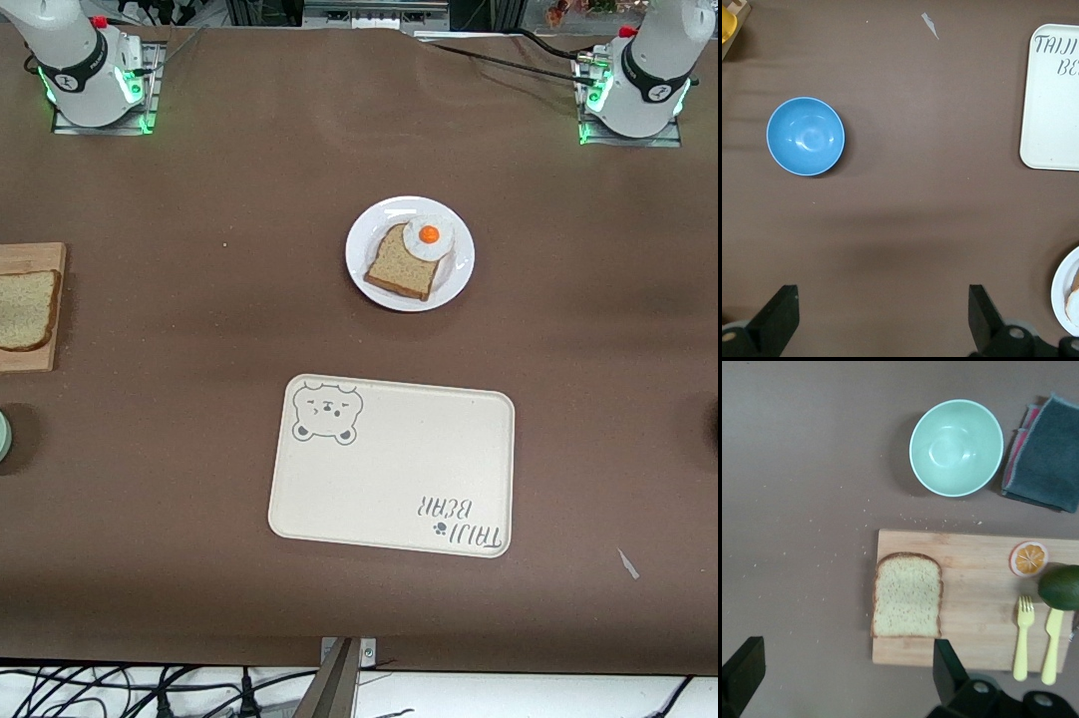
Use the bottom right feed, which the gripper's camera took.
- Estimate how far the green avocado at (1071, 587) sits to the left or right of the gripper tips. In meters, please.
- Maybe 0.289 meters to the right.
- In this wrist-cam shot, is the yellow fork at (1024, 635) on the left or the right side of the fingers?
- The yellow fork at (1024, 635)? right.
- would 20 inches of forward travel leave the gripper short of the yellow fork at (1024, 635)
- No.
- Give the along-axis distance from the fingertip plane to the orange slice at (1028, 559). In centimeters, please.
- The orange slice at (1028, 559) is 27.3 centimeters ahead.
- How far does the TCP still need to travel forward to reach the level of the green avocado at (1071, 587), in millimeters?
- 224 millimeters.
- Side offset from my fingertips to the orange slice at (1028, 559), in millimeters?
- About 256 millimeters to the right, I think.
